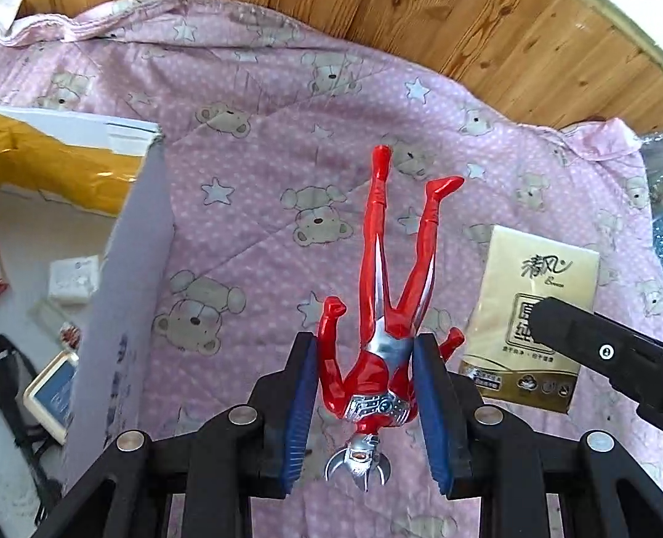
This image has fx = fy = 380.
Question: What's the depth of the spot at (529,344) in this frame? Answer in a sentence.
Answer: In this image, the depth of the spot at (529,344) is roughly 13.9 cm.

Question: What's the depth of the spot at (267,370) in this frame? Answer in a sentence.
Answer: In this image, the depth of the spot at (267,370) is roughly 26.3 cm.

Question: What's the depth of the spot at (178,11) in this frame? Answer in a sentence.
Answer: In this image, the depth of the spot at (178,11) is roughly 29.8 cm.

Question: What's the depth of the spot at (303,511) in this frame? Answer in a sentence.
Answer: In this image, the depth of the spot at (303,511) is roughly 23.1 cm.

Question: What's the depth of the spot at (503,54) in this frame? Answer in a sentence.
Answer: In this image, the depth of the spot at (503,54) is roughly 35.7 cm.

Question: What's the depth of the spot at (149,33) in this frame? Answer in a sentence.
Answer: In this image, the depth of the spot at (149,33) is roughly 30.6 cm.

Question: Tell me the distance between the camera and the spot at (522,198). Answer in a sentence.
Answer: The spot at (522,198) is at a depth of 39.8 cm.

